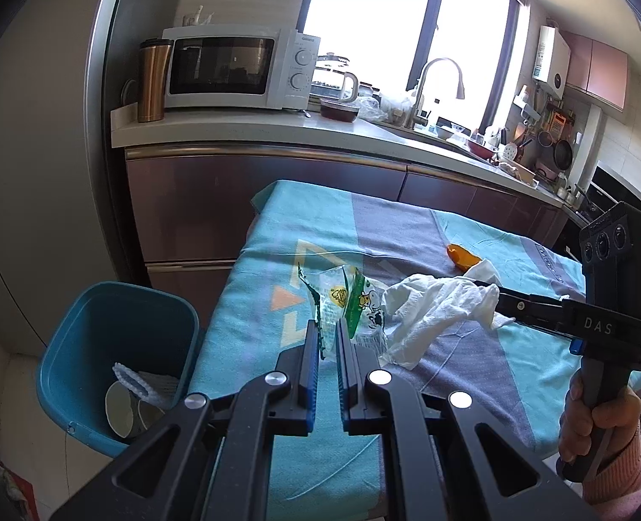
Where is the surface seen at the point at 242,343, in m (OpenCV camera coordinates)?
(-0.062, 0.066, 0.195)

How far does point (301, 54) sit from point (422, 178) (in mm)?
507

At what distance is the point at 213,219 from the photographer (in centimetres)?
60.5

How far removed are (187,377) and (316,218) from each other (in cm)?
26.3

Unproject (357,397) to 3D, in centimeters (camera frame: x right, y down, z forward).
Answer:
(1.1, 4.2, 7.3)

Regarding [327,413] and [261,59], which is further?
[261,59]

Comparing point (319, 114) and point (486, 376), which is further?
point (319, 114)

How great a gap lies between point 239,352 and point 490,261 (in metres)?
0.423

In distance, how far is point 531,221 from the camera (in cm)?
107.7

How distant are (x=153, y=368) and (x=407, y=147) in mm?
750

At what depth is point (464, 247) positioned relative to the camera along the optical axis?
0.407m

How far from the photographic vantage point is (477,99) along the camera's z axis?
128.7 cm

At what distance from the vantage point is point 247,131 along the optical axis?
496 mm

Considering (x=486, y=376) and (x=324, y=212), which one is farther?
(x=324, y=212)

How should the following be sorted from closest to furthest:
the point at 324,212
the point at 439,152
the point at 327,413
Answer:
the point at 327,413, the point at 324,212, the point at 439,152

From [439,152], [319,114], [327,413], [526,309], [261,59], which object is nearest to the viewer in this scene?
[526,309]

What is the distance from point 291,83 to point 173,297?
650mm

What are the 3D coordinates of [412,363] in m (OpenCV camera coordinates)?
(0.049, 0.055, 0.126)

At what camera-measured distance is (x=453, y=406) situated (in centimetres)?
6.2

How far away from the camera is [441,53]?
1.034m

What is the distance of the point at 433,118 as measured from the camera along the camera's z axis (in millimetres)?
1149

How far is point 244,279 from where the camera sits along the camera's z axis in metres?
0.248

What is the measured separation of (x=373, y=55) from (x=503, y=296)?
135.9 centimetres
